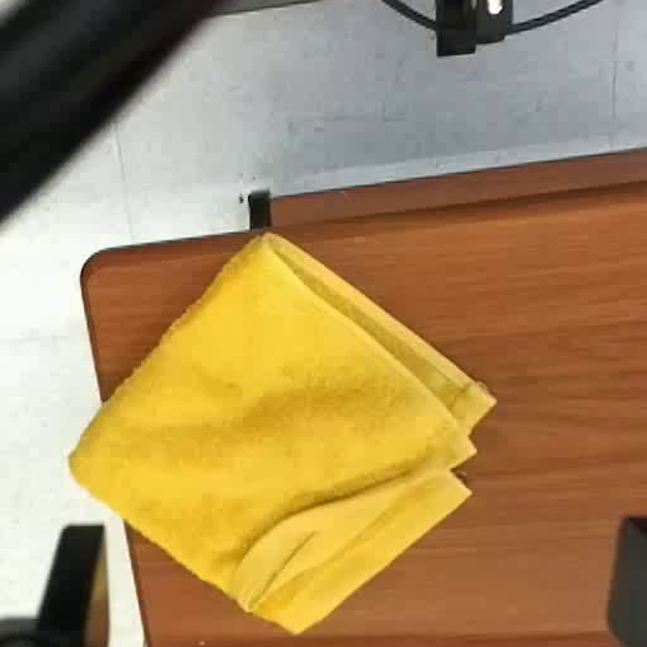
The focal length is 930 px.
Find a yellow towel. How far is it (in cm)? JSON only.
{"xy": [272, 445], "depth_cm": 48.5}
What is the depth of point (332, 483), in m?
0.485
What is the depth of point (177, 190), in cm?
115.2
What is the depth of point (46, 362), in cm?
126.5
